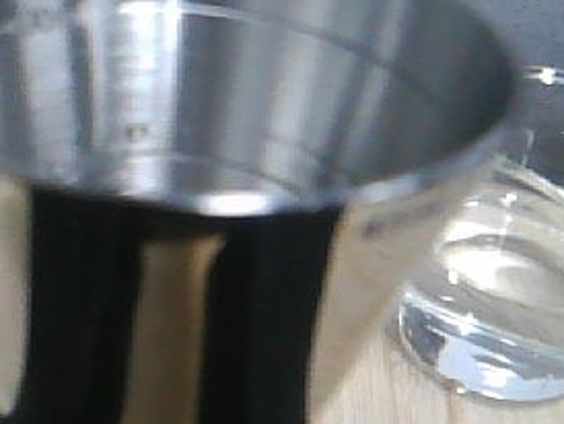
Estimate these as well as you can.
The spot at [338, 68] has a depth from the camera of 0.088 meters.
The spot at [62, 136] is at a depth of 0.090 meters.
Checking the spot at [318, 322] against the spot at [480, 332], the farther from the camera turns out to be the spot at [480, 332].
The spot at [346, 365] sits 0.077 meters from the camera.
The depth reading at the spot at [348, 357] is 0.074 meters.
